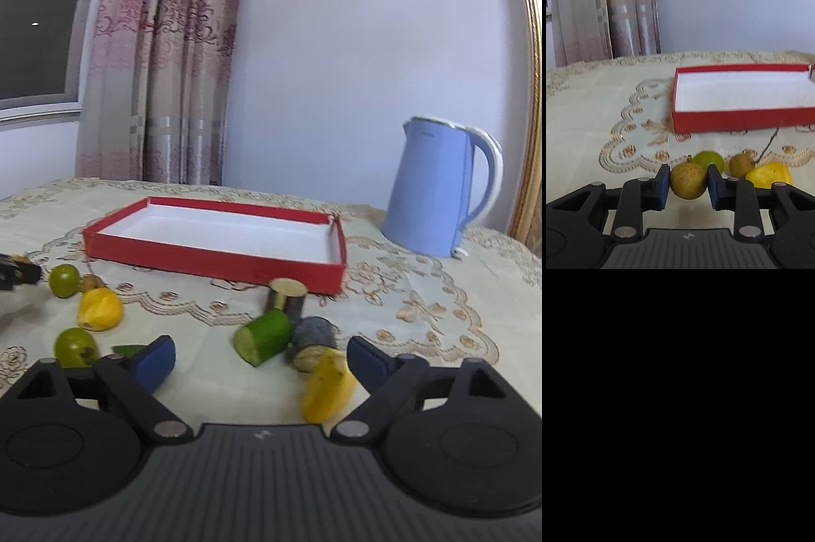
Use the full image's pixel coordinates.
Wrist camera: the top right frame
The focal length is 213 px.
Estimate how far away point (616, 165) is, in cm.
24.0
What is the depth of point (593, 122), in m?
0.325
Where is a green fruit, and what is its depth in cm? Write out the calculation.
Pixel: (714, 158)
Endpoints: (693, 157), (724, 163)
Size in pixels = √((724 - 693)² + (163 - 157)²) = 32 px
Real size ≈ 3.2 cm
Depth = focal length × real size / size in pixels = 213 × 3.2 / 32 = 21.3 cm
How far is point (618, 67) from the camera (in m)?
0.563
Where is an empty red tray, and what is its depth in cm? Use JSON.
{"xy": [764, 122], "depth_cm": 27.8}
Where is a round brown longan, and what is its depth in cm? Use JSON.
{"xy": [689, 181], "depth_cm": 13.3}
